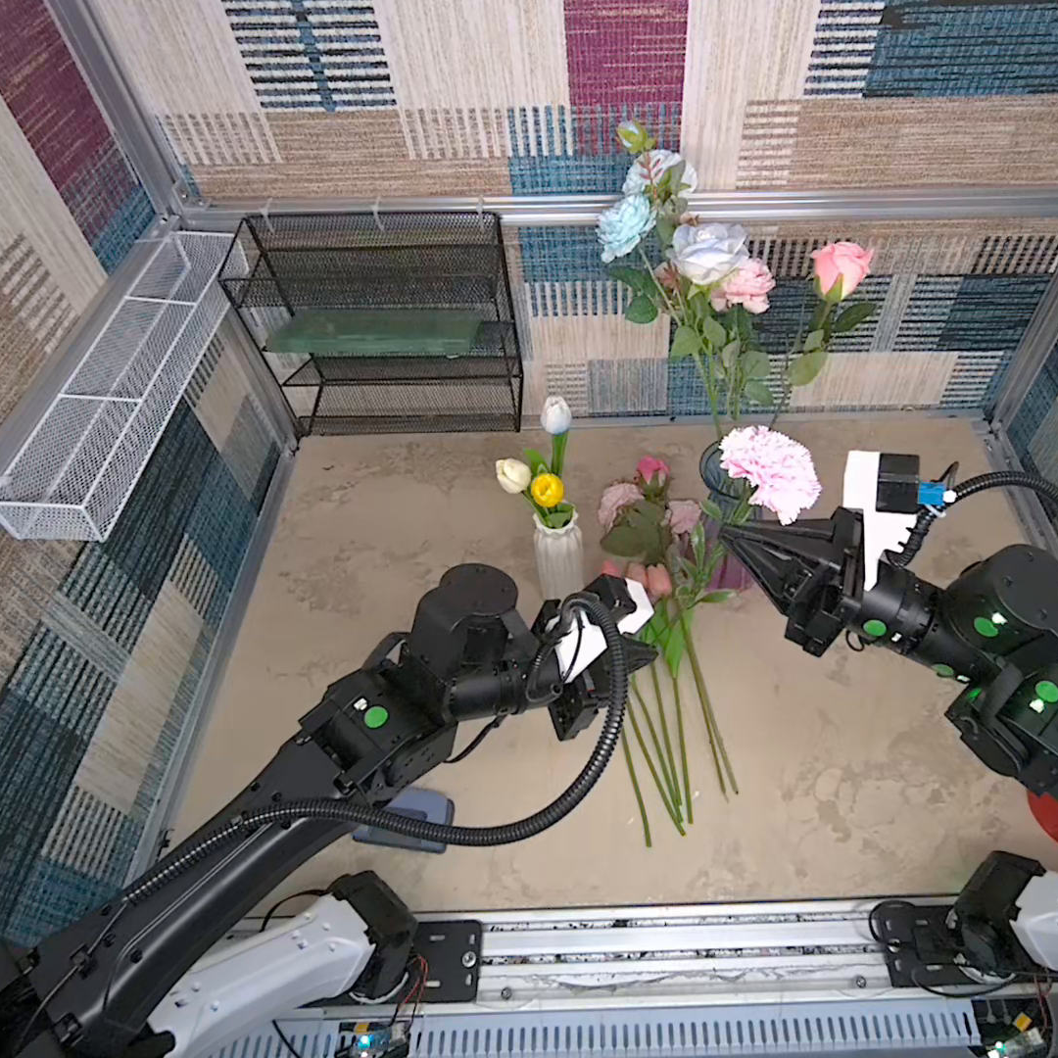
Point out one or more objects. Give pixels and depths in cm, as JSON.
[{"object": "green pad on shelf", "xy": [305, 331], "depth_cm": 100.1}, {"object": "black mesh shelf rack", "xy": [405, 321], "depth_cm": 108.7}, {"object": "pale white tulip back", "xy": [556, 418], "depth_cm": 81.4}, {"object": "yellow tulip", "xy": [548, 490], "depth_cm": 73.7}]
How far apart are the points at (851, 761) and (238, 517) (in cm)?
92.5
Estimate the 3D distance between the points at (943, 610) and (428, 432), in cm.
92.7
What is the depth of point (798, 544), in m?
0.527
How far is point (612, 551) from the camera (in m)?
1.053
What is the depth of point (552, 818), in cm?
40.7
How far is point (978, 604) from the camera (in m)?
0.467
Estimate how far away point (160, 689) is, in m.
0.915
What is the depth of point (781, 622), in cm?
100.6
